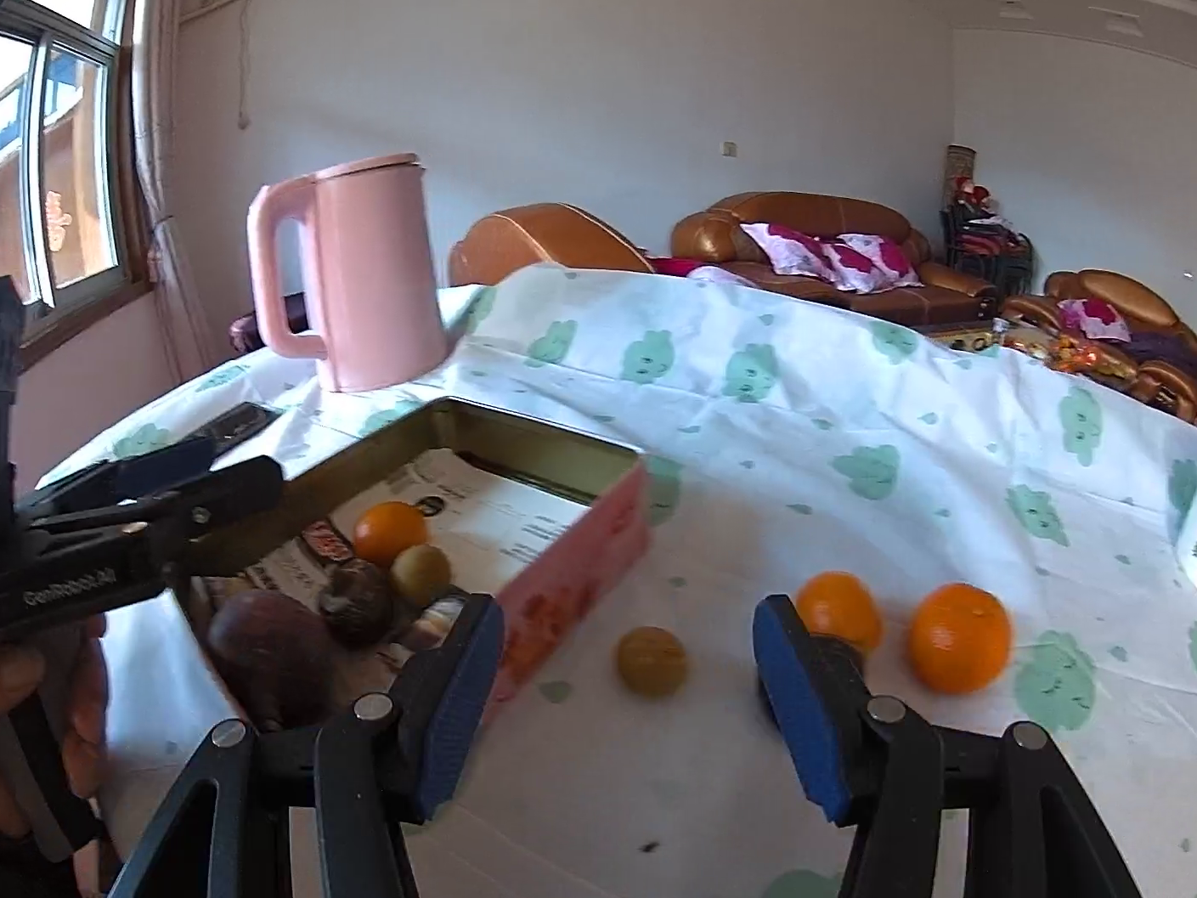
Query: In the real world, how wide is the small yellow-brown fruit?
Result: about 2.7 cm
Query: what depth is the pink kettle at
Result: about 40.0 cm
Query: Not the pixel distance, the real one: how far is the pink tin tray at pixel (585,556) from the pink kettle at pixel (356,284)?
Result: about 35.8 cm
Query: Which lies at a shorter distance from the camera: the pink tin tray or the small yellow-brown fruit?
Result: the small yellow-brown fruit
